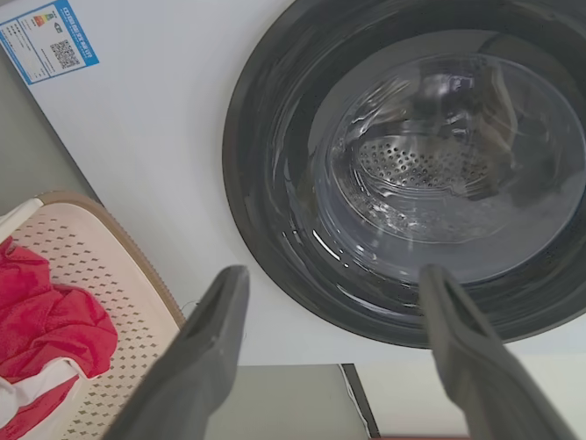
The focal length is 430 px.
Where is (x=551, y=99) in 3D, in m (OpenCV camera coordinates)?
(0.252, -0.119, 0.389)

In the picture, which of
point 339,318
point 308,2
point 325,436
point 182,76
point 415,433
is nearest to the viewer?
point 308,2

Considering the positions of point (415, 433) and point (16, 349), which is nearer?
point (16, 349)

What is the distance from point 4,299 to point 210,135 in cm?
27.0

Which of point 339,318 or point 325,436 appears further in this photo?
point 325,436

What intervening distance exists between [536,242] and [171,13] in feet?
1.569

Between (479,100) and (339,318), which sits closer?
(479,100)

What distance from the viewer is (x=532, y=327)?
1.728 ft

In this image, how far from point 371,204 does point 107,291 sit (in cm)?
33.9

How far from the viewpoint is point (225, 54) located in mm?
430

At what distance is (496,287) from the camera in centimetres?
52.3

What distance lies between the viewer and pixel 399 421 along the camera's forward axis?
1.634 m

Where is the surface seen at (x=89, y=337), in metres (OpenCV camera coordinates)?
(-0.220, 0.128, 0.484)

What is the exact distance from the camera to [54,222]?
465mm

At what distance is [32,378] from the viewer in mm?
418

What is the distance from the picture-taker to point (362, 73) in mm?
414

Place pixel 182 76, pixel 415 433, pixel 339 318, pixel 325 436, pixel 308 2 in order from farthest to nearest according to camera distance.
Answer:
pixel 415 433 > pixel 325 436 > pixel 339 318 > pixel 182 76 > pixel 308 2

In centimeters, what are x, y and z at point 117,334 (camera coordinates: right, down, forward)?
(-21.9, 14.3, 55.6)

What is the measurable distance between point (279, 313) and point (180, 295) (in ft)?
0.527

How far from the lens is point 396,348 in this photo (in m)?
0.632

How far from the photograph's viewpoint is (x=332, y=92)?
429 millimetres

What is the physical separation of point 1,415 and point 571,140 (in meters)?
0.587

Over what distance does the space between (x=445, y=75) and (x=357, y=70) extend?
0.090 m
